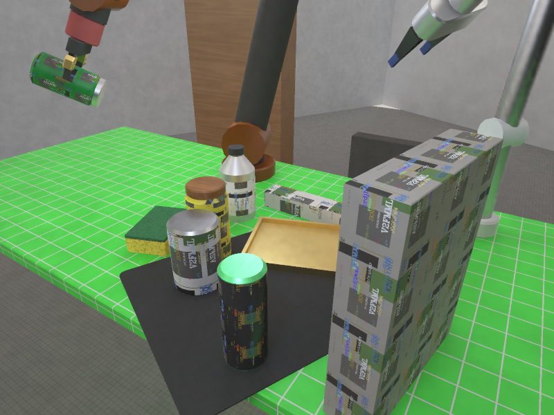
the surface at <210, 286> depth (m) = 0.562
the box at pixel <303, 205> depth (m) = 0.765
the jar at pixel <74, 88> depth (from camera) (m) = 0.915
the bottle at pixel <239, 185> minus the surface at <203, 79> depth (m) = -1.454
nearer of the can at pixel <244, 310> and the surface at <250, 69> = can at pixel <244, 310>
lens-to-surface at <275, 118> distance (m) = 2.020
